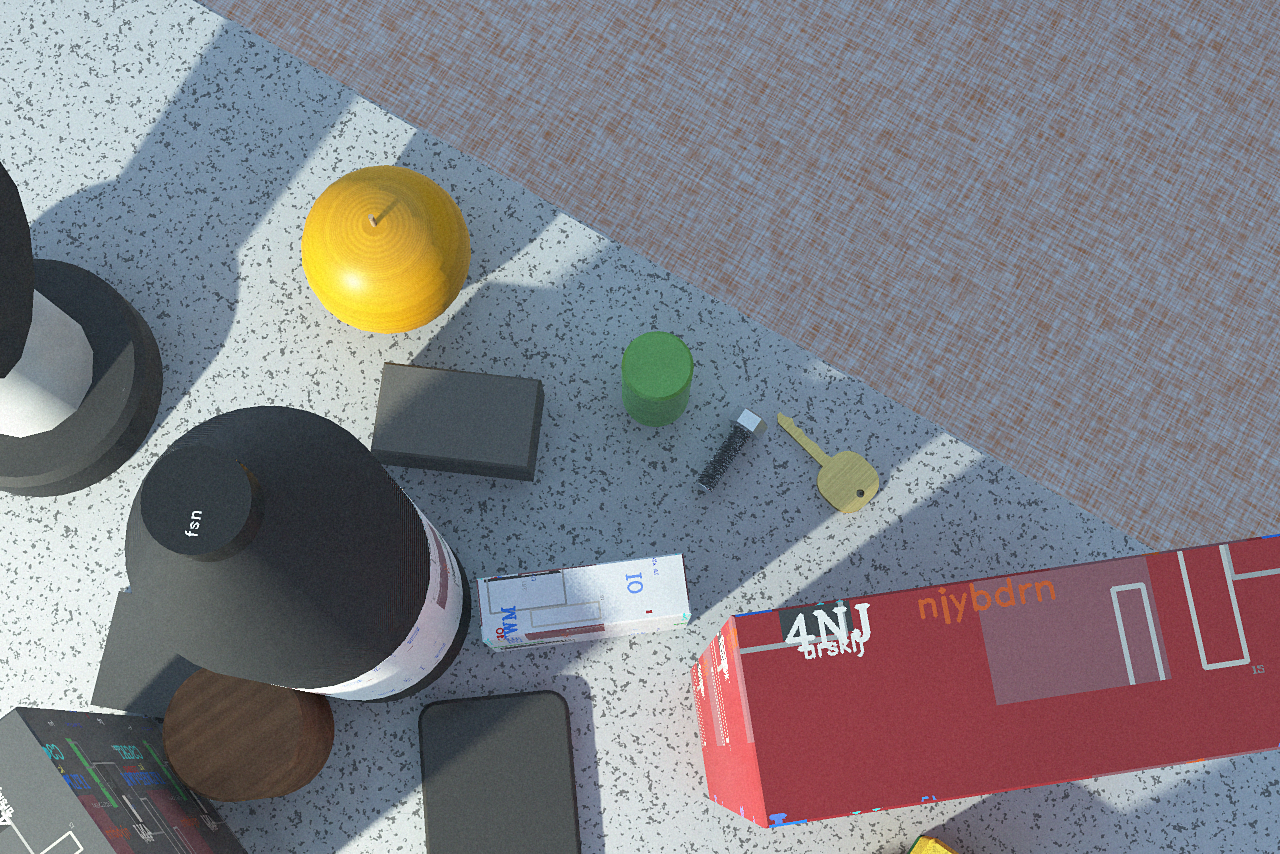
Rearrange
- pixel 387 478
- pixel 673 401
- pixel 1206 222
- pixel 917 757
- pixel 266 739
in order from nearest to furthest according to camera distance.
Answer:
pixel 917 757 → pixel 387 478 → pixel 266 739 → pixel 673 401 → pixel 1206 222

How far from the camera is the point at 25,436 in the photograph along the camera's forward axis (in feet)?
2.30

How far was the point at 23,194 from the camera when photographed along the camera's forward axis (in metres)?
0.76

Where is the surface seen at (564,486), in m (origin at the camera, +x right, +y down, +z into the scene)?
(-0.036, 0.028, 0.734)

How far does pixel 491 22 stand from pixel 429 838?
112.3 cm

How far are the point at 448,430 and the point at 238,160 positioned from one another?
0.18 metres

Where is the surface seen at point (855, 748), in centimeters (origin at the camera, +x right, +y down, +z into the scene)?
(5.9, 8.9, 42.6)

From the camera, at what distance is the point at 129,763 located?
62.9 cm

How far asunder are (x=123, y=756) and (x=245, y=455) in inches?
9.32

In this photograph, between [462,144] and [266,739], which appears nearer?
[266,739]

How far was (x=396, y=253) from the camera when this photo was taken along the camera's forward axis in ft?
2.25

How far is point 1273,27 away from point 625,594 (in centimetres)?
129.6

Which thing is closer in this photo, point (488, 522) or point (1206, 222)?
point (488, 522)

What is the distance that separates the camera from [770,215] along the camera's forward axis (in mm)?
1590

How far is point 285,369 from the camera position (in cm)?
74.5

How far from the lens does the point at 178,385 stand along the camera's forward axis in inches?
29.25

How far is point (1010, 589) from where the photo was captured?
436mm
